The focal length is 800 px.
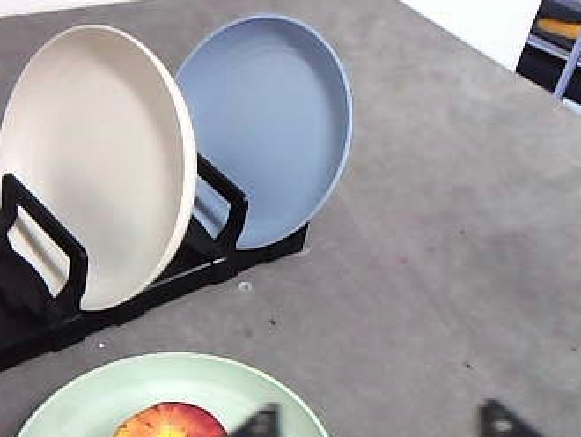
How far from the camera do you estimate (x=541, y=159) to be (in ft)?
3.087

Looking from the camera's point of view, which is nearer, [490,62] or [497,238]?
[497,238]

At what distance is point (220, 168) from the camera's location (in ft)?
2.300

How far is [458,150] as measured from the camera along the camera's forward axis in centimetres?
91.8

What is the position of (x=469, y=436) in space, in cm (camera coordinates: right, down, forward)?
(13.5, 16.5, 58.8)

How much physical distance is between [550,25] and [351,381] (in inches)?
75.00

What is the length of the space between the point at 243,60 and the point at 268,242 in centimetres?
16.3

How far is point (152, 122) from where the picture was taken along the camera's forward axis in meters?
0.584

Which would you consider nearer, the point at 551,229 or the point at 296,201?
the point at 296,201

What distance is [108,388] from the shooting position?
0.550 meters

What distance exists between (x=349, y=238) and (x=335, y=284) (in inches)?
2.69

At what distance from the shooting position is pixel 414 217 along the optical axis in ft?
2.622

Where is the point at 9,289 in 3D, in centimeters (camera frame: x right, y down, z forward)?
(-20.2, 5.3, 60.7)

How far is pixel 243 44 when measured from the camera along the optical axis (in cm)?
70.3

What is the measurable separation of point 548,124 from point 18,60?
0.629 metres

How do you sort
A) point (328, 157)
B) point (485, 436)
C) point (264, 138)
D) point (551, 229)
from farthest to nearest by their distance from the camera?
point (551, 229) > point (264, 138) > point (328, 157) > point (485, 436)

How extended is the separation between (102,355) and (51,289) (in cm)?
6.2

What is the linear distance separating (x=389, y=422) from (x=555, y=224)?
1.173ft

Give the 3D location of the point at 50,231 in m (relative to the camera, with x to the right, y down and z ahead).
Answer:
(-0.166, 0.010, 0.582)

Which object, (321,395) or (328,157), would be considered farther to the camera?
(328,157)

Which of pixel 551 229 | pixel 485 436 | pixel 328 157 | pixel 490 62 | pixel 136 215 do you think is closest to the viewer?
pixel 485 436

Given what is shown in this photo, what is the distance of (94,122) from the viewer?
0.620 m

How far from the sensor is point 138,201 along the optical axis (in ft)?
1.945
